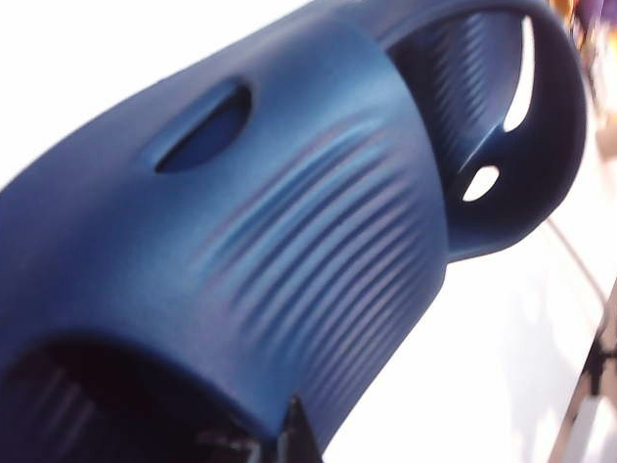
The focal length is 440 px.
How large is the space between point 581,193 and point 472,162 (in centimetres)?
52.3

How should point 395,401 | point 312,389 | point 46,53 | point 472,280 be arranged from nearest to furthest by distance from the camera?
1. point 312,389
2. point 46,53
3. point 395,401
4. point 472,280

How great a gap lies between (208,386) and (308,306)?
30 mm

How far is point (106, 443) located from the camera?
10.7 cm

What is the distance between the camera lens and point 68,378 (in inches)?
3.84

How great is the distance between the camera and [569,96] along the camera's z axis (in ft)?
0.491

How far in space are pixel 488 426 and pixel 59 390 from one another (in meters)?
0.323

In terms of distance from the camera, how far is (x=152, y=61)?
189 millimetres

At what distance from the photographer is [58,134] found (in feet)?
0.521

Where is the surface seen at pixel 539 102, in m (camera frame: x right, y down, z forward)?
(0.082, -0.046, 0.157)

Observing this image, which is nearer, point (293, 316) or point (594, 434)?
point (293, 316)

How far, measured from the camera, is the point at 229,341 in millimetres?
90

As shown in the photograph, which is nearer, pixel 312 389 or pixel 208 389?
pixel 208 389

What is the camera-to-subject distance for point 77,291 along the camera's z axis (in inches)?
3.20

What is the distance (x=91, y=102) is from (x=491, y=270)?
327mm

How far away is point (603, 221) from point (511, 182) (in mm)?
602

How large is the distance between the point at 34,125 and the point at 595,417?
61.1 cm

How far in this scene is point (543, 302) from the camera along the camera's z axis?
0.447 metres

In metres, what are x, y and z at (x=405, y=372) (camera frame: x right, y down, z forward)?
(0.060, 0.087, 0.274)

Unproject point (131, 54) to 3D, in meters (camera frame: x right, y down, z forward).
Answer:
(-0.072, -0.072, 0.183)

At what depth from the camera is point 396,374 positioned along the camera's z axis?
0.268 meters

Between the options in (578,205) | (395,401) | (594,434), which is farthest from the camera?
(578,205)

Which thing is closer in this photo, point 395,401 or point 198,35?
point 198,35
